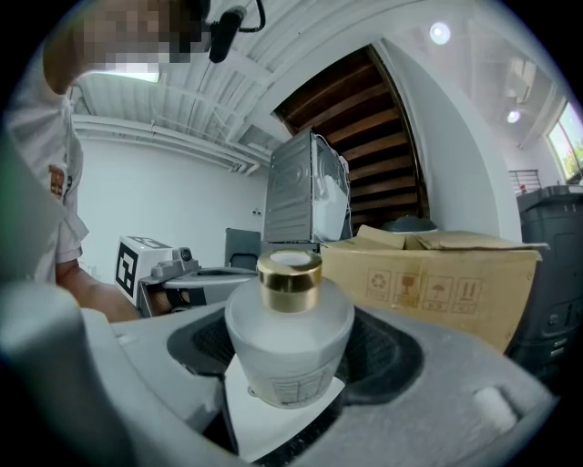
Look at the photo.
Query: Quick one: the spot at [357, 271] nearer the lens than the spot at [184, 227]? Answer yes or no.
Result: Yes
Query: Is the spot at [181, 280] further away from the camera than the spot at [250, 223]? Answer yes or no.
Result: No
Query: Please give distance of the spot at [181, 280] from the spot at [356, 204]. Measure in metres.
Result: They're about 2.45m apart.
